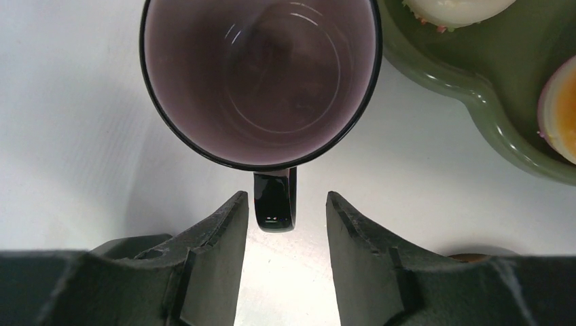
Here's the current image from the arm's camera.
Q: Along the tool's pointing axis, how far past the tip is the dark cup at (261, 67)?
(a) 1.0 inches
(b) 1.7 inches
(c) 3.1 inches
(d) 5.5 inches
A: c
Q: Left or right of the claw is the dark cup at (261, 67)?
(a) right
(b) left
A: b
